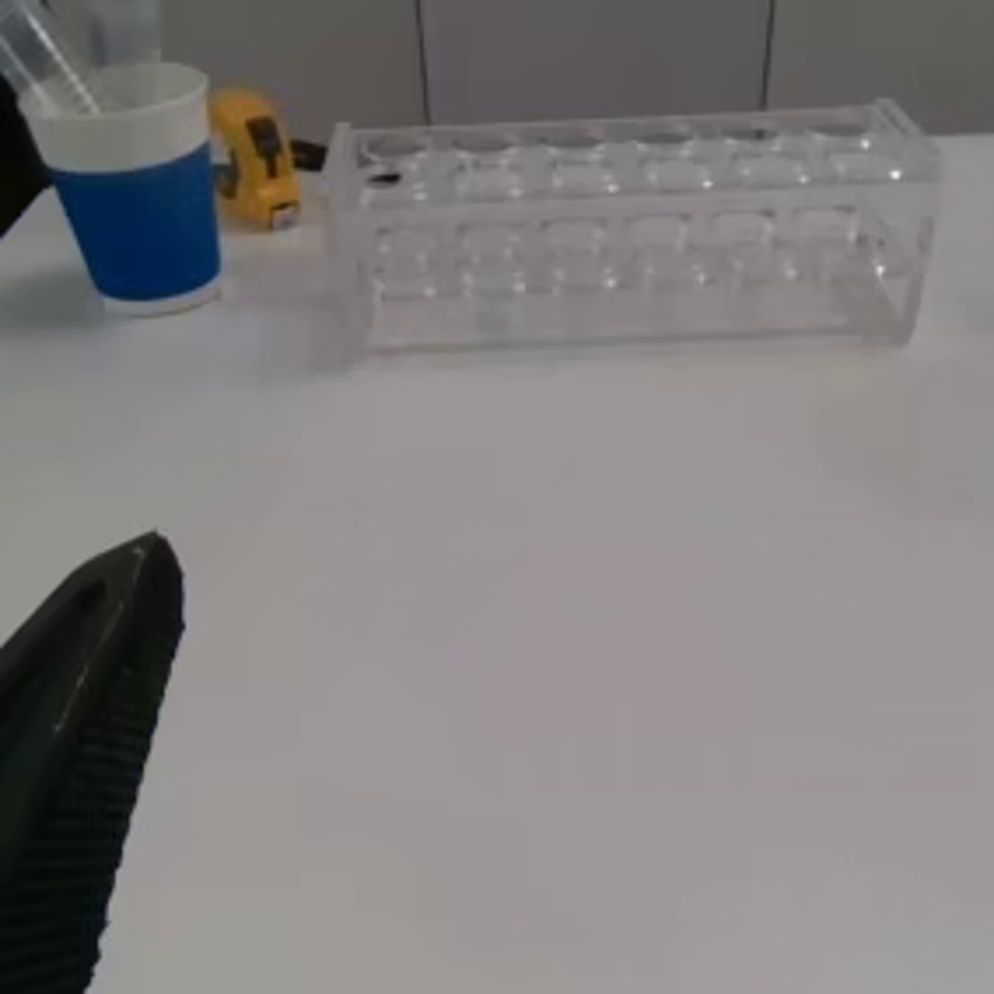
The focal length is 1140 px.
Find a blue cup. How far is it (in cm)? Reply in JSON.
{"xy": [124, 155], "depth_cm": 46.4}
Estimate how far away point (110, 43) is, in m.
0.473
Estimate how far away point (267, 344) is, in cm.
48.7
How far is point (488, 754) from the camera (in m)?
0.305
